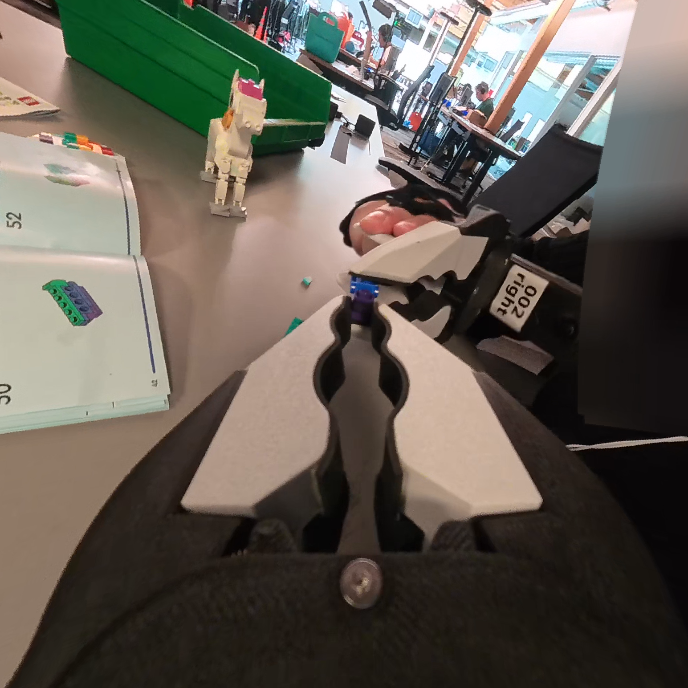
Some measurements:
How much distance separates the camera from the surface at x=239, y=511 (meters)? Number only.

0.065

Where along the depth axis is the surface at x=204, y=347, counting from the camera (meters)? Number only.

0.225

Please report the distance between the lens and the surface at x=24, y=493. Report lengths in meters. Number only.

0.143

Between the surface at x=19, y=219 and the surface at x=322, y=523, what's closest to the camera?

surface at x=322, y=523

which of the surface at x=448, y=402 and the surface at x=110, y=283 does the camera see from farther away

surface at x=110, y=283

So how far is the surface at x=448, y=402 from the surface at x=239, y=511 (meters)? Number only.

0.050

